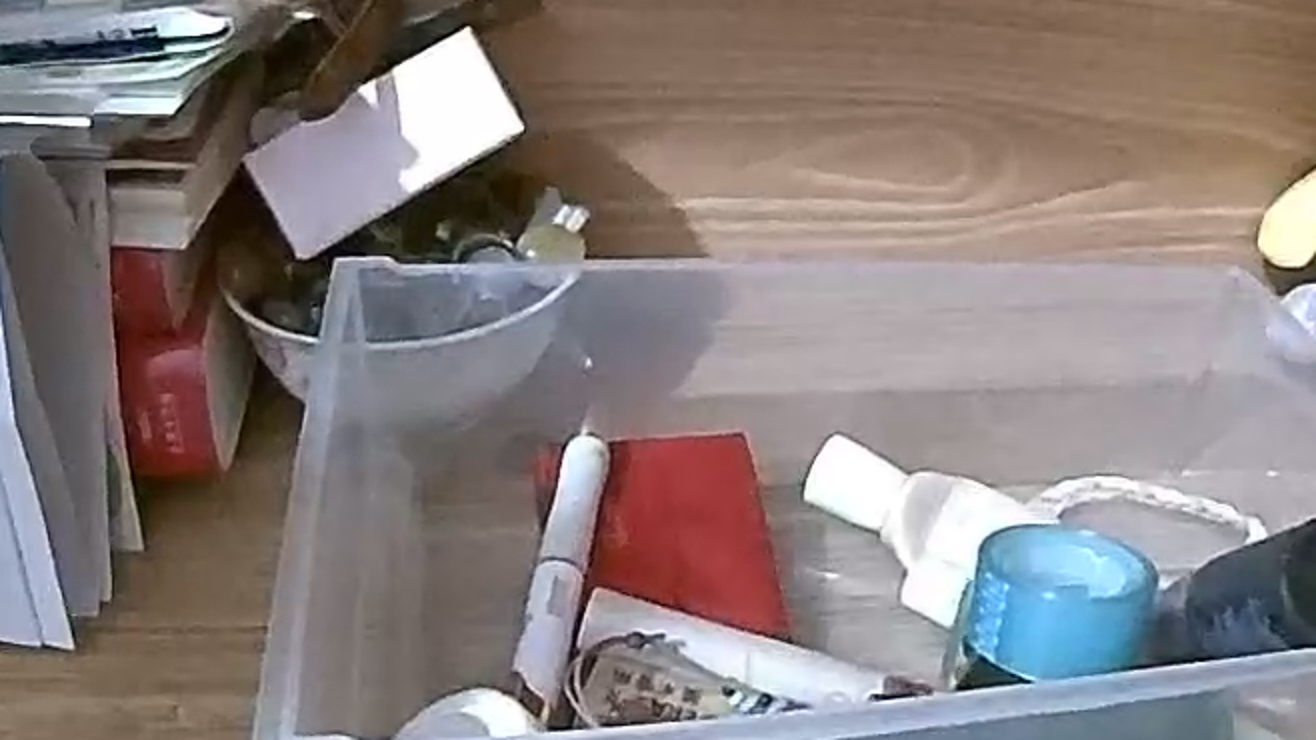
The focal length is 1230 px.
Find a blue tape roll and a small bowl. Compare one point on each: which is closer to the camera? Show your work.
Blue tape roll: at (1063, 595), depth ≈ 23.9 cm
Small bowl: at (429, 363), depth ≈ 31.0 cm
Depths: 23.9 < 31.0
Answer: blue tape roll
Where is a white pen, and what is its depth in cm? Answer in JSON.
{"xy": [563, 545], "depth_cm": 27.9}
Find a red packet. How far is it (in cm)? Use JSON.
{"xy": [683, 515], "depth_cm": 30.2}
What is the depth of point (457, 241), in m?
0.347
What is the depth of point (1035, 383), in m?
0.350
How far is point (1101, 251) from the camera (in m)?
0.465
